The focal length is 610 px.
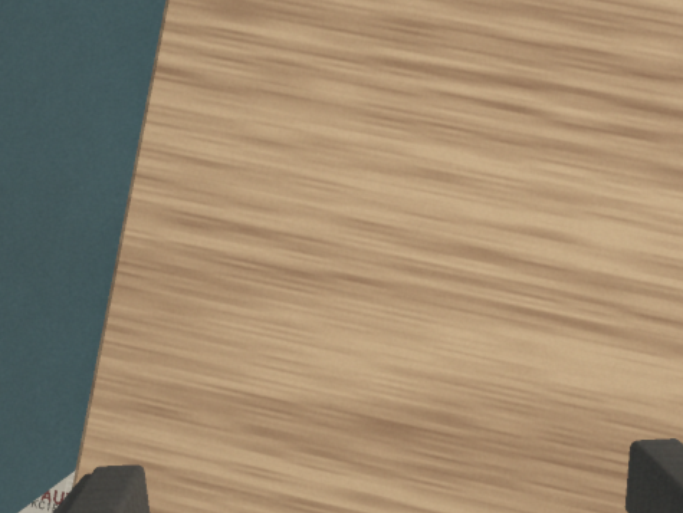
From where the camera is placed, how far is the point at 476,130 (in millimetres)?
202

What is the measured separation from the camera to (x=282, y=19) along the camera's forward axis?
205 mm

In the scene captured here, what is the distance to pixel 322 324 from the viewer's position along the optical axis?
0.204m

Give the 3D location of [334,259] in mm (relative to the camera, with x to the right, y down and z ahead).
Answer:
(-2, 1, 204)

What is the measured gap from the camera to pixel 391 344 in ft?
0.666

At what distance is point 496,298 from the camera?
20.2cm

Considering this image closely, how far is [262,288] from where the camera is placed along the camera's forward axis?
20.5 centimetres

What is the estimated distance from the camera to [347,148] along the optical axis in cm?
20.4

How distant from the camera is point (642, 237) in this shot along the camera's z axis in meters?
0.200

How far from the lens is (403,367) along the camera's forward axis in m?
0.203
